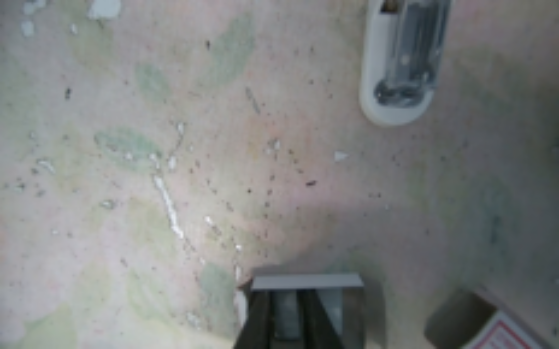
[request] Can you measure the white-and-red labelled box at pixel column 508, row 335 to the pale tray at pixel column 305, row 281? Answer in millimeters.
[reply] 85 millimeters.
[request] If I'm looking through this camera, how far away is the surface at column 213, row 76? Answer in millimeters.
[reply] 91 millimeters.
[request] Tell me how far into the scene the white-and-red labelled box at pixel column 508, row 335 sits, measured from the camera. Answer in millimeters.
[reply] 80 millimeters.
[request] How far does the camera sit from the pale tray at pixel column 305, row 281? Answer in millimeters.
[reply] 93 millimeters.
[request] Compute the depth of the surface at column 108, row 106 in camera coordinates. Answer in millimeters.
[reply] 96 millimeters.
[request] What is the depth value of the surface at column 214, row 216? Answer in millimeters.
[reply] 98 millimeters.
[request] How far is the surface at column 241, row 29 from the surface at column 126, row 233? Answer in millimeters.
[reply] 111 millimeters.
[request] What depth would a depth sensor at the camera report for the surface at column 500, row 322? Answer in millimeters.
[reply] 80 millimeters.
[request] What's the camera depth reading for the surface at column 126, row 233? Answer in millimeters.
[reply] 103 millimeters.
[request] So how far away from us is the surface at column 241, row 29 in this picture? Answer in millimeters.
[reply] 89 millimeters.
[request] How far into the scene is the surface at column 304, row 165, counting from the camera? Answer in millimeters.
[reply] 93 millimeters.
